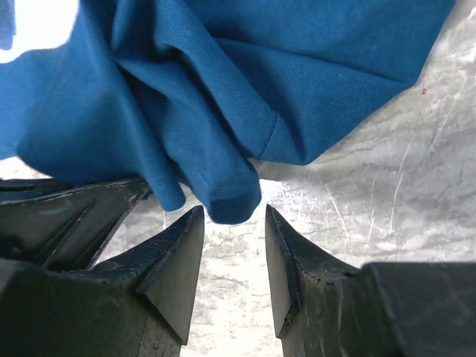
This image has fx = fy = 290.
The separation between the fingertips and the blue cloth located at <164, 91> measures 6.7 centimeters.
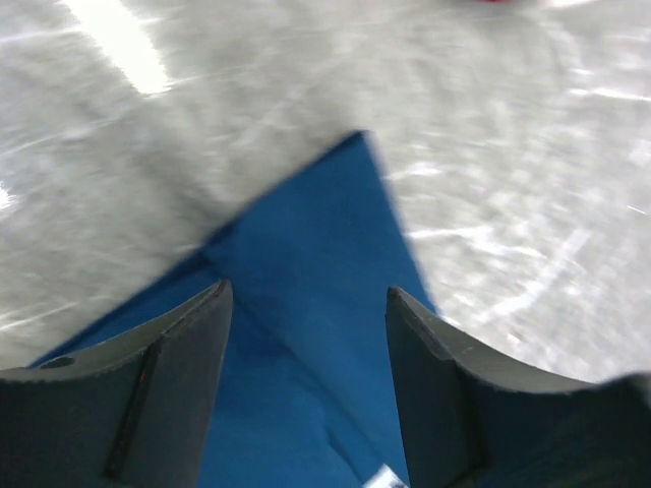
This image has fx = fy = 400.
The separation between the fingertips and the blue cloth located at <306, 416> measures 16.1 centimeters.
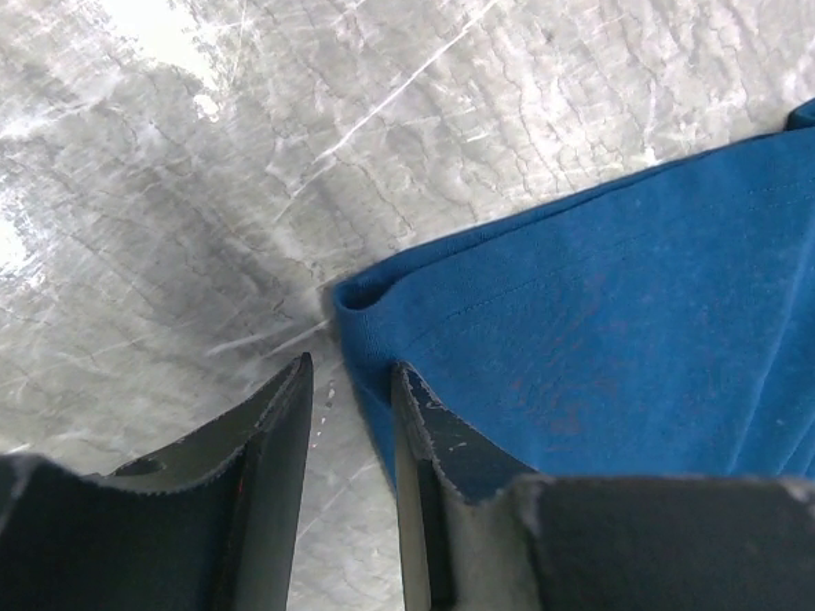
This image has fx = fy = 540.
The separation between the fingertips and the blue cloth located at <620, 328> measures 11.1 centimeters.
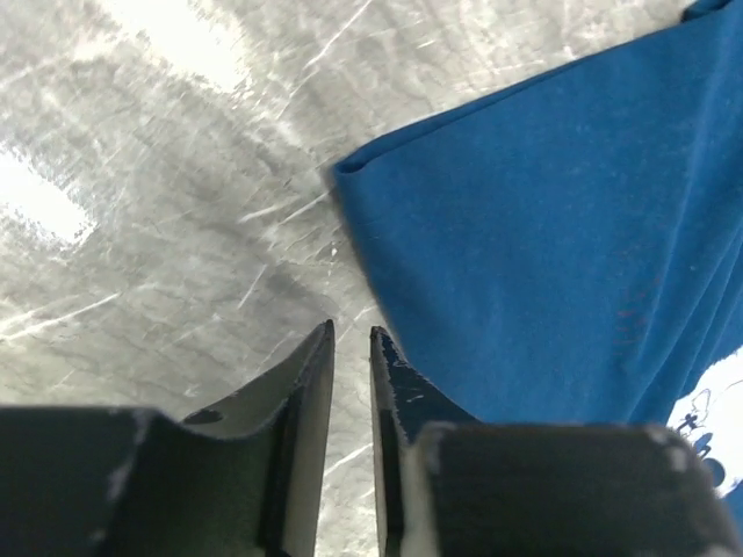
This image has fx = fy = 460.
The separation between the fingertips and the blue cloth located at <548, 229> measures 12.9 centimeters.
